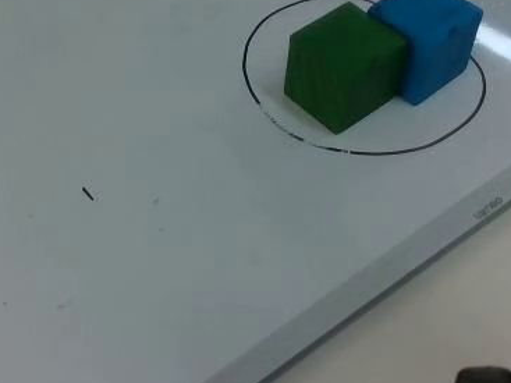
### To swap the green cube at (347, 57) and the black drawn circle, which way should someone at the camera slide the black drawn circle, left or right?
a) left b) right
a

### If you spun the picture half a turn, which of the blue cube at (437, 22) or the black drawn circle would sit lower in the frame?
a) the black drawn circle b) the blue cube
b

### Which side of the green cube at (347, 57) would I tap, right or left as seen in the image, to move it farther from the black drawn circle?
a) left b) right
b

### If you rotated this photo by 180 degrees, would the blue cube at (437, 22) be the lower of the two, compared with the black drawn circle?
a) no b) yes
b

